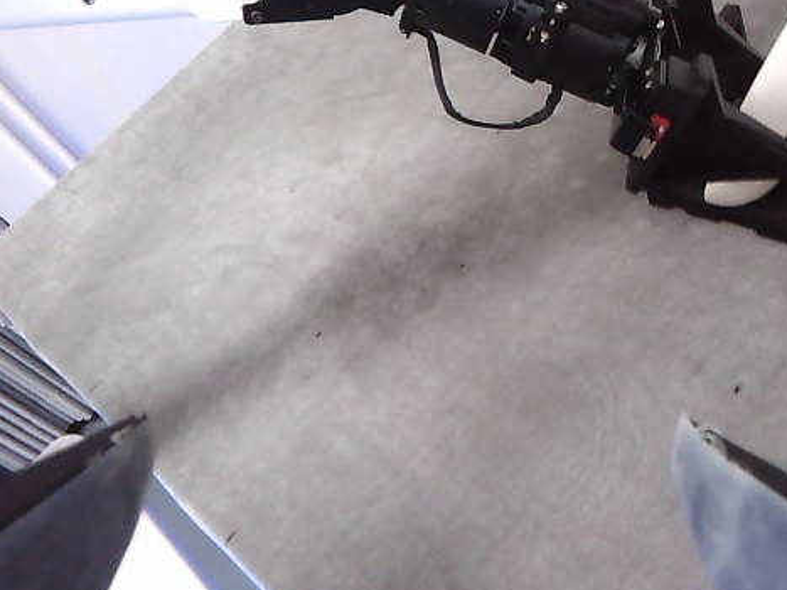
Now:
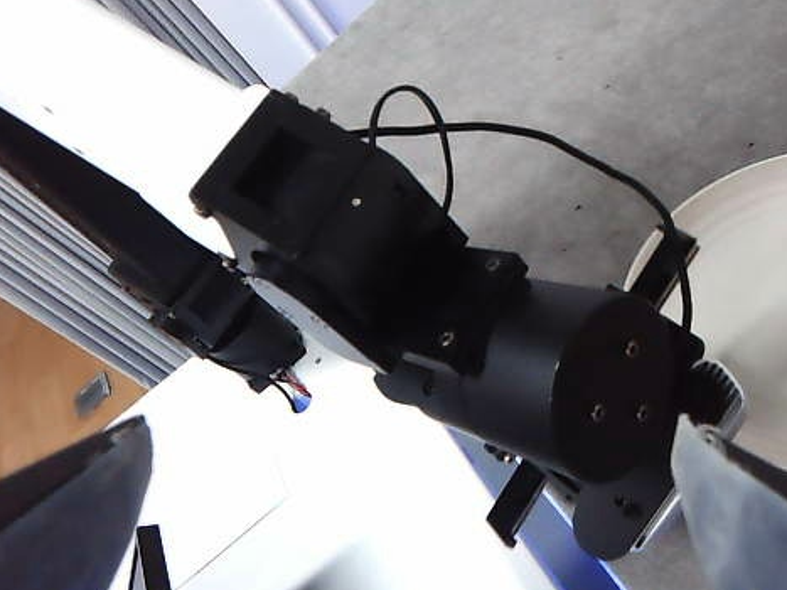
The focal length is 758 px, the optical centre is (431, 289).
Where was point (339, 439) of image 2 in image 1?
out of view
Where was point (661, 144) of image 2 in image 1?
[388, 268]
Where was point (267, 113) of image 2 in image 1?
moved
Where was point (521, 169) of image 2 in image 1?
[263, 300]
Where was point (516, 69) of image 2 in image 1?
[252, 202]
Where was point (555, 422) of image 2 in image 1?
moved
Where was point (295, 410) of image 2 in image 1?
hidden
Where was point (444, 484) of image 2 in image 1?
out of view
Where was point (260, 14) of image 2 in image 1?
out of view
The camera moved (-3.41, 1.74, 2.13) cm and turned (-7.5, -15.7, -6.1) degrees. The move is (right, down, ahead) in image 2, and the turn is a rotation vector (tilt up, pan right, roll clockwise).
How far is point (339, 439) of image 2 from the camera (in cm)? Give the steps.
In image 1: out of view, so can't triangulate
Depth by eye ≈ 55.7 cm
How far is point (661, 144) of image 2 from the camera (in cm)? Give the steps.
In image 1: (388, 268)
Lens distortion: small
Without the rotation = (388, 268) rotated by (7.5, 15.7, 6.1) degrees = (607, 172)
Disparity in x = 607 - 661 = -54 px
Pixels from centre = 607 - 431 = 176 px
Depth = (focal length × move right - pixels from centre × move ahead) / disparity = (758 × (-3.41) - 176 × 2.13) / (-54) = (-2584.78 - 374.88) / (-54) = -2959.66 / (-54) = 54.8 cm
